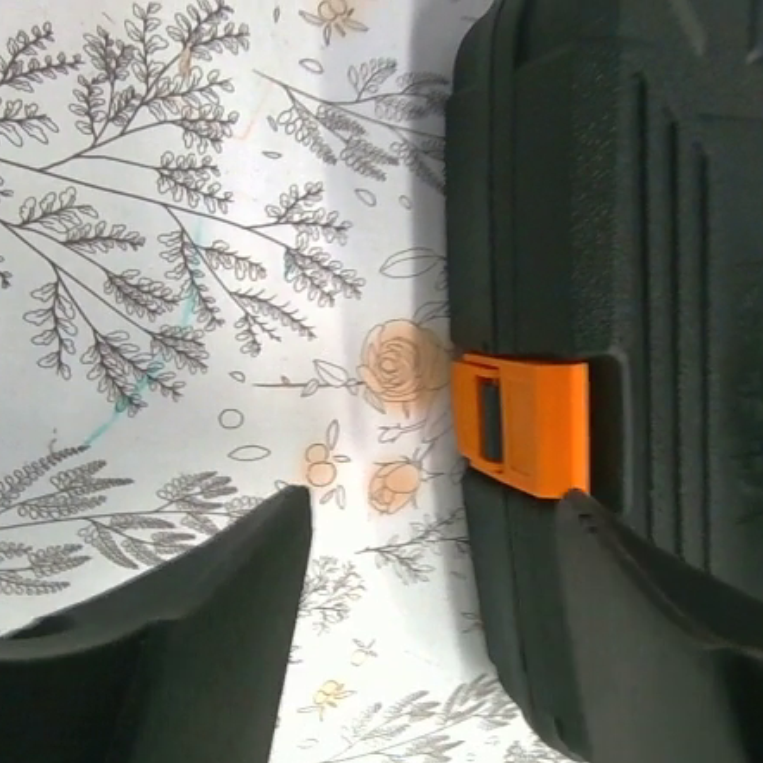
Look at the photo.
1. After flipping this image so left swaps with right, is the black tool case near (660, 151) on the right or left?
Left.
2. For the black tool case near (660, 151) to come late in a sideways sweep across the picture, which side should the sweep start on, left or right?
Left.
